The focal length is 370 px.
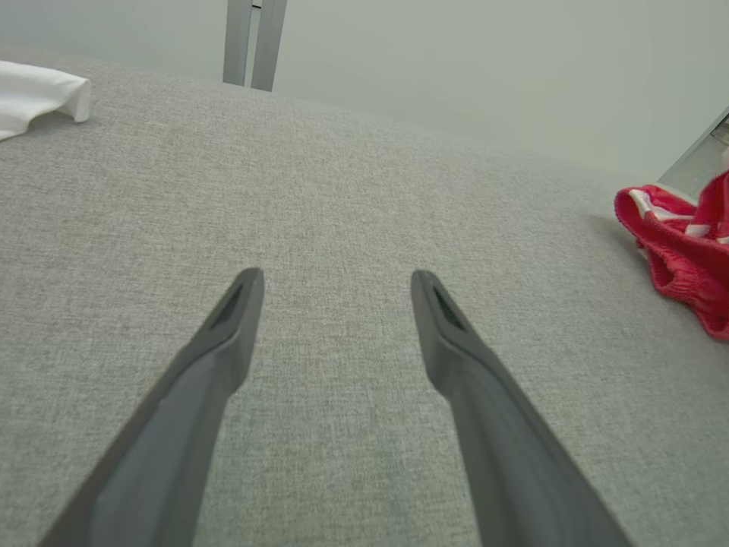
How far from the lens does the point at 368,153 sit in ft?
0.92

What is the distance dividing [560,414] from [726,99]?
1027 millimetres

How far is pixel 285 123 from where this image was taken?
0.901 feet

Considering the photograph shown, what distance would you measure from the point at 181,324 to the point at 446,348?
10.5 centimetres

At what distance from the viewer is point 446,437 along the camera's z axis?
0.15 metres

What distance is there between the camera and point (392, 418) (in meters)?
0.14

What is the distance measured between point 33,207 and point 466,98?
0.70 metres

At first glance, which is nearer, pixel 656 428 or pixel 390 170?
pixel 656 428

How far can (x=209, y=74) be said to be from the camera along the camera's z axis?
54.6 cm

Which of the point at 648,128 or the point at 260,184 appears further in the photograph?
the point at 648,128

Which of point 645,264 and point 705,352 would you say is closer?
point 705,352

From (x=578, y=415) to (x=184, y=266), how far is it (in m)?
0.19

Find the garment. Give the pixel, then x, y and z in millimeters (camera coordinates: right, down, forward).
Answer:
(721, 251), at (223, -14, 244)

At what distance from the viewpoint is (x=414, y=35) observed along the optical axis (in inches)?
22.88

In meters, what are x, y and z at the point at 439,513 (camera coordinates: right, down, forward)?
(0.025, 0.082, 0.131)

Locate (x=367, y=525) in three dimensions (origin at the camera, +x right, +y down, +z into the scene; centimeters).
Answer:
(0.1, 8.1, 12.1)

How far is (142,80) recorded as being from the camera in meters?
0.26

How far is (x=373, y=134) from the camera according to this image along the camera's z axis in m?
0.31
